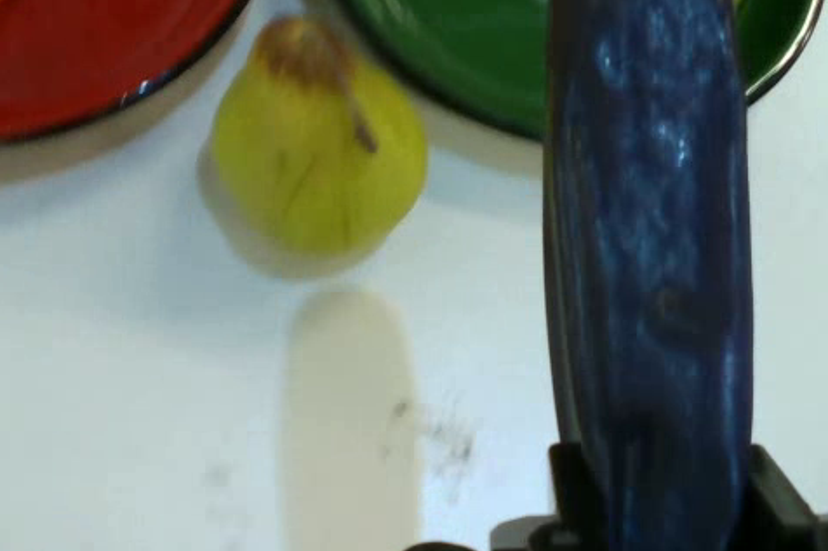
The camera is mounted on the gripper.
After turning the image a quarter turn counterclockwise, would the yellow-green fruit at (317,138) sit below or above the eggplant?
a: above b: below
b: below
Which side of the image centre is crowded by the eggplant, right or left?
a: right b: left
a: right
